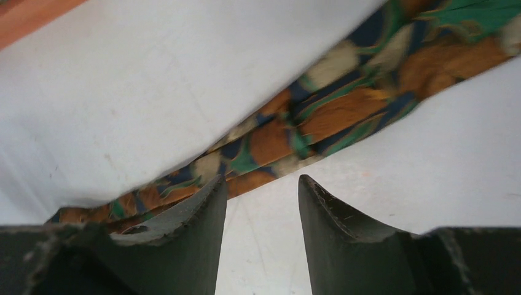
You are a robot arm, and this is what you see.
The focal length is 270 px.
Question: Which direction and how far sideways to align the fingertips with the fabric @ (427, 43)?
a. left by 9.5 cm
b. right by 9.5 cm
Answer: b

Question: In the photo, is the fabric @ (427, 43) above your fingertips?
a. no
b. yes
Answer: b

